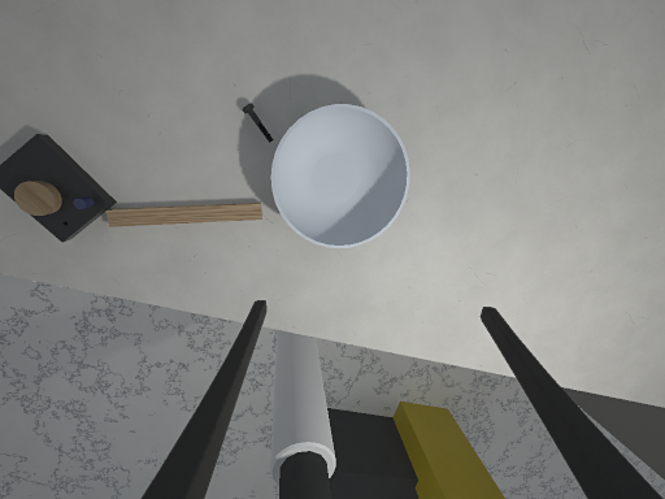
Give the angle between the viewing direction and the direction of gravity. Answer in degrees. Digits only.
19

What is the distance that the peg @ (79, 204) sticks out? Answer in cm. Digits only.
1.3

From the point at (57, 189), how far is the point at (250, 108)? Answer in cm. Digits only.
19.0

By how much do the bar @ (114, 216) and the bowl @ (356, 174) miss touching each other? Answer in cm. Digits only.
2.7

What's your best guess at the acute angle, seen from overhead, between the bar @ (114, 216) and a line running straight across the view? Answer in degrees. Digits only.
1

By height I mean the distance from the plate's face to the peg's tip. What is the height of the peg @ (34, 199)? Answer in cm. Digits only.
1.0

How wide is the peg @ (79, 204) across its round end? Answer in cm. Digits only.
1.0

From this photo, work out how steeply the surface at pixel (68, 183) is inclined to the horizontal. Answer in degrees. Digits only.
0

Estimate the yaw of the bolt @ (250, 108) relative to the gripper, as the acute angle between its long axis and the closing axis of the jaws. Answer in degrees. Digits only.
54

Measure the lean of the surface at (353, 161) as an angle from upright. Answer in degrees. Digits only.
88

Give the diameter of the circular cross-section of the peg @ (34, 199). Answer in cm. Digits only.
3.0

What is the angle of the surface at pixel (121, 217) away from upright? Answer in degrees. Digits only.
89

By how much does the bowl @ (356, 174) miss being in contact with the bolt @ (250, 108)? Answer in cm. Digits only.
2.1

